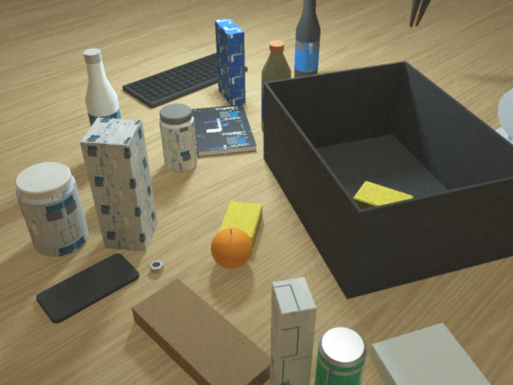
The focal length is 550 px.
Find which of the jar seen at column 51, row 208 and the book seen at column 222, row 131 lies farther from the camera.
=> the book
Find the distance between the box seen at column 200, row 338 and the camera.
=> 732 millimetres
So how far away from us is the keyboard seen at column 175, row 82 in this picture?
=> 1366 millimetres
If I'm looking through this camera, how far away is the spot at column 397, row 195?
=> 963 millimetres
